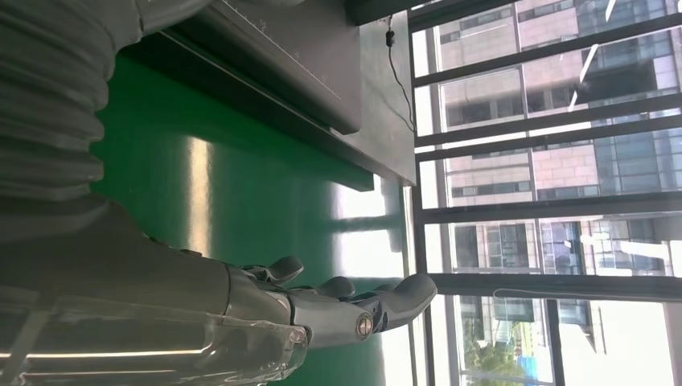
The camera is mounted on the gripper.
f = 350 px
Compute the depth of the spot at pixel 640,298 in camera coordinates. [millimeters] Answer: Estimated at 1965 millimeters.
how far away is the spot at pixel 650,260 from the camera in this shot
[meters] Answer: 1.968 meters.
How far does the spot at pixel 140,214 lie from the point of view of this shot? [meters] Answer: Roughly 0.235 meters.
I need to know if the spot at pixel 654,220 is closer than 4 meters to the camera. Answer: Yes
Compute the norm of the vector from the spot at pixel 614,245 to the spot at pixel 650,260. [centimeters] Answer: Straight line: 18.0 centimeters.
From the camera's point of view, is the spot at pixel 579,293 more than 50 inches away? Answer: Yes
